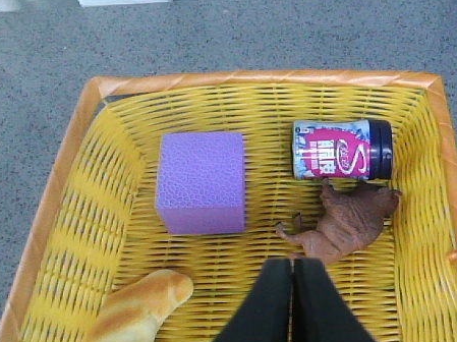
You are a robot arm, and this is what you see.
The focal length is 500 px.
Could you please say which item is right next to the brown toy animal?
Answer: A small jar with a blue and pink label is right next to the brown toy animal.
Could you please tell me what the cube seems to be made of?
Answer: The cube seems to be made of foam.
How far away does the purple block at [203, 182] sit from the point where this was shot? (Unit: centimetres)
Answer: 36 centimeters.
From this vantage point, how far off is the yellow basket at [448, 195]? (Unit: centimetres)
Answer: 35 centimeters.
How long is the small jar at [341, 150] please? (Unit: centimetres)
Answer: 8 centimeters.
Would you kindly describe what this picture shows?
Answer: A dark gripper reaches over a yellow basket holding a purple cube, a small jar with a colorful label, a brown toy animal and a bread-like item.
